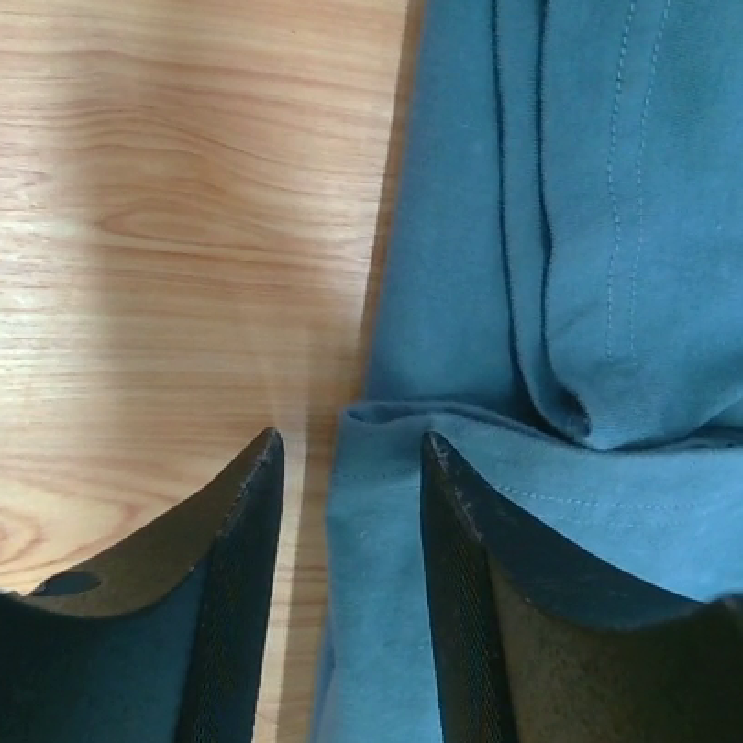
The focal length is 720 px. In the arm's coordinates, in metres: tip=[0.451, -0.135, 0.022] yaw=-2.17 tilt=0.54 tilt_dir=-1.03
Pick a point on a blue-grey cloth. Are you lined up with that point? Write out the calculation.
Blue-grey cloth: pixel (655, 307)
Spot straight below the gripper: (347, 449)
Gap right in the image ≈ 0.063 m
Gap up in the image ≈ 0.030 m
Image right, in the arm's axes = (cos(yaw), sin(yaw)) = (cos(-2.17), sin(-2.17)) = (-0.564, -0.826)
Image up, in the arm's axes = (-sin(yaw), cos(yaw)) = (0.826, -0.564)
Move = gap right × image right + gap up × image up = 0.063 × (-0.564, -0.826) + 0.030 × (0.826, -0.564) = (-0.011, -0.069) m
Goal = tip + move = (0.451, -0.135) + (-0.011, -0.069) = (0.440, -0.204) m
Distance to move = √((-0.011)² + (-0.069)²) = 0.070 m
Lined up (within 0.02 m)? 0.070 ≥ 0.02, so no
